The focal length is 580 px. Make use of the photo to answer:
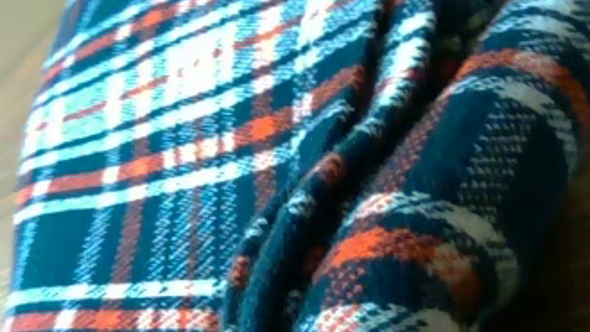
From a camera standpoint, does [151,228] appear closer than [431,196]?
No

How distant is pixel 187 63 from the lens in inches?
6.77

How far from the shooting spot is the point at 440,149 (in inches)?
3.19

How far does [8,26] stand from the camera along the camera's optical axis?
1.189 feet

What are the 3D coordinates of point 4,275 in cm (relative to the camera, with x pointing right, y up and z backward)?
(-12.8, -4.9, -26.7)

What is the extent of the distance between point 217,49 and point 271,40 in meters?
0.021

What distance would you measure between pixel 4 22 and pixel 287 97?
289 mm

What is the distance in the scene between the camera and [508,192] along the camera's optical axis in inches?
3.06

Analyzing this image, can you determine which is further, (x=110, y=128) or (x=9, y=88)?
(x=9, y=88)

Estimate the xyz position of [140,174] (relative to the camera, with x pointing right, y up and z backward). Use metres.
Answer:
(-0.043, -0.002, -0.167)

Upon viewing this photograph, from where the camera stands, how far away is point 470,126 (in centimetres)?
8.1

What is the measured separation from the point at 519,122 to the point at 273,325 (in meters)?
0.046

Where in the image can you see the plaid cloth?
(359, 196)

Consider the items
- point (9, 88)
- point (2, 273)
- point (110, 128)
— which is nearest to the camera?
point (110, 128)

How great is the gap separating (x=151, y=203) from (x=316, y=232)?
3.08 inches

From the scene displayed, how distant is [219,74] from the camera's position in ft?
0.525

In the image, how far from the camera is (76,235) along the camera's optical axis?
0.176 m

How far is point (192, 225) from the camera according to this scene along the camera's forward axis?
0.147 m
